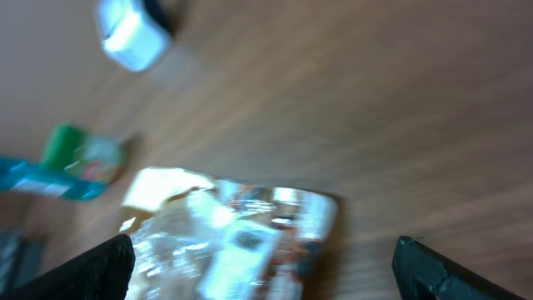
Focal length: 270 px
How far is the small bottle at [25, 177] displaced sideways from the gripper fingers?
A. right by 32 centimeters
B. left by 32 centimeters
=> B
